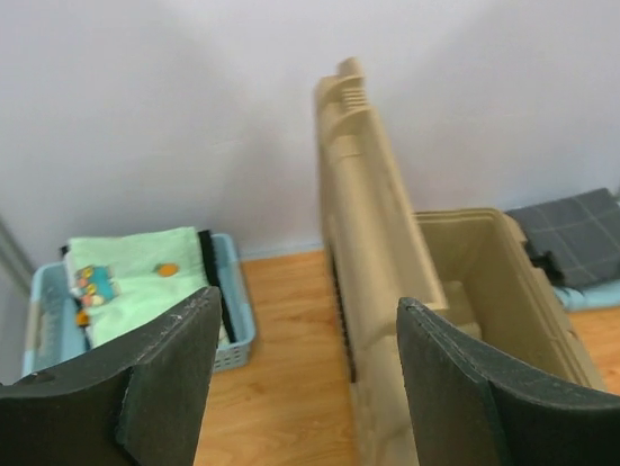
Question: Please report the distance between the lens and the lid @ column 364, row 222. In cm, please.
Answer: 32.7 cm.

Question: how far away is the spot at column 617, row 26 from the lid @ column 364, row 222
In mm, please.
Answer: 605 mm.

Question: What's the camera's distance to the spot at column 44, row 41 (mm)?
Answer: 480 mm.

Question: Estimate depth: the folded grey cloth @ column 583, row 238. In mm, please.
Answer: 811 mm.

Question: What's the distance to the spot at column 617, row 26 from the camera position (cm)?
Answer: 65.3 cm.

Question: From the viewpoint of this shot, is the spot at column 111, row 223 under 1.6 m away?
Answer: Yes.

